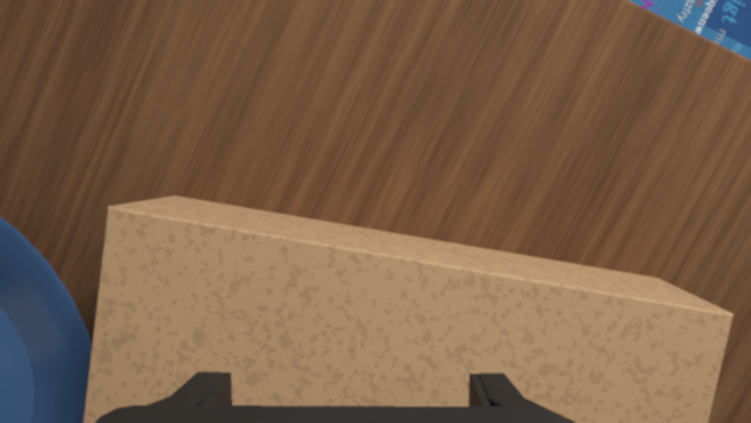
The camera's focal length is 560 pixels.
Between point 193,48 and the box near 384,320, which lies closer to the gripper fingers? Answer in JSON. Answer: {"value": "box near 384,320"}
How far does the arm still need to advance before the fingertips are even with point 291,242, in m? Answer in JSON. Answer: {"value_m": 0.06}
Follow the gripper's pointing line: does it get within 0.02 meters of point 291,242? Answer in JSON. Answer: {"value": false}
